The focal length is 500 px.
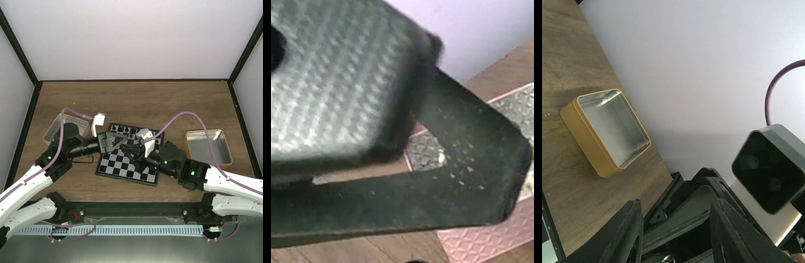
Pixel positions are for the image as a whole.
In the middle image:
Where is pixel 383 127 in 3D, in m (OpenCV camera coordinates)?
(-0.002, 0.000, 0.053)

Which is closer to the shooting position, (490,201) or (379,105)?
(379,105)

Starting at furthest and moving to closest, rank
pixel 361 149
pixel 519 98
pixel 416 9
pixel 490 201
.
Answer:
pixel 416 9
pixel 519 98
pixel 490 201
pixel 361 149

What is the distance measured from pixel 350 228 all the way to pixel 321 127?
0.047 meters

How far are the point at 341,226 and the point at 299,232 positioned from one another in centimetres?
1.2

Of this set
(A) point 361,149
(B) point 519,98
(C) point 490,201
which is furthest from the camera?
(B) point 519,98

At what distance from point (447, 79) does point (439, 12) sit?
2.259 feet

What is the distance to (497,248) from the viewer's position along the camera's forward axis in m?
0.444

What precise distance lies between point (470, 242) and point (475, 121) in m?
0.364

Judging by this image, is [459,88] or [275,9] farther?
[459,88]

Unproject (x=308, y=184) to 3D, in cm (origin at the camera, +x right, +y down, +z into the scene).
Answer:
(-2.0, 1.2, 10.8)

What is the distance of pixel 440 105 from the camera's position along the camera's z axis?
0.093 metres

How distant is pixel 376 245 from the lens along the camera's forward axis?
0.519 metres

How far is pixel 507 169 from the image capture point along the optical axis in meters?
0.083

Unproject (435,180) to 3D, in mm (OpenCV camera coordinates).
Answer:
(6, 9, 89)

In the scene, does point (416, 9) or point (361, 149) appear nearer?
point (361, 149)

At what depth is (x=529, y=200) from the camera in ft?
1.394

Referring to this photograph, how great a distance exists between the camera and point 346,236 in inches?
3.99

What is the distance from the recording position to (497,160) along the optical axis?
3.31 inches

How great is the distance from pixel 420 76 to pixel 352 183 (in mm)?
50

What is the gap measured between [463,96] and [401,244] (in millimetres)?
433

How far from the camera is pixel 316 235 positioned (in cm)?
10.4

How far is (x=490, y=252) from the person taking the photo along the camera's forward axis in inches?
17.54
